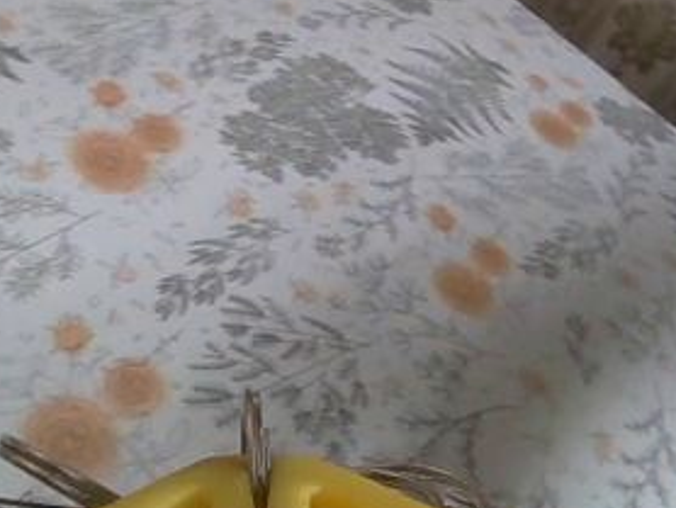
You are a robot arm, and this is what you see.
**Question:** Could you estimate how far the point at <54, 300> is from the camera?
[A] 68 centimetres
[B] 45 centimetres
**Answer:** B

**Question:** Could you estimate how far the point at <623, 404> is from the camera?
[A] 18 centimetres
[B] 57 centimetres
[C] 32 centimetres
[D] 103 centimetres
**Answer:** B

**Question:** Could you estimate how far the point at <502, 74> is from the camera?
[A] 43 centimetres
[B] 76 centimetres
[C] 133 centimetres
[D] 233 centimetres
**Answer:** B

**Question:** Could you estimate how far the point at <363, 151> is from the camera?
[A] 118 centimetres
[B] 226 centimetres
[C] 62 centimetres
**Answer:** C

